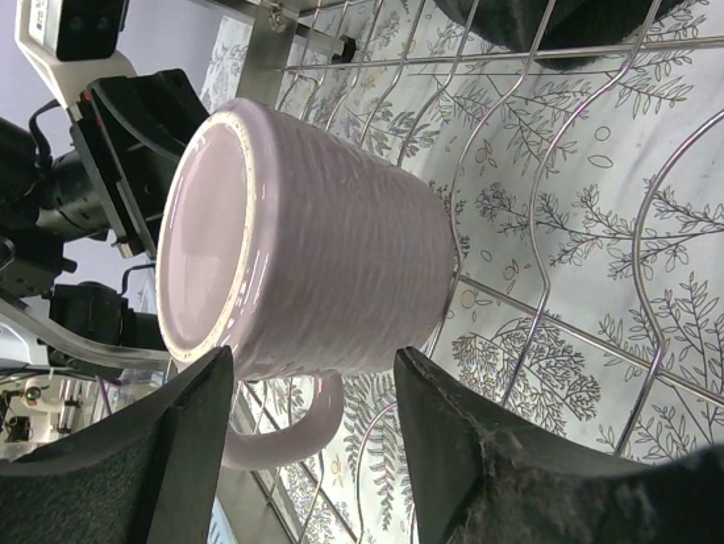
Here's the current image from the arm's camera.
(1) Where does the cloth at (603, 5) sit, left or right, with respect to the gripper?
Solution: Right
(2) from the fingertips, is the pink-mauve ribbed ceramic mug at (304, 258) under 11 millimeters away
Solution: Nope
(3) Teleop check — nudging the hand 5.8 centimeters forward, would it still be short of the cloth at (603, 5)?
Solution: Yep
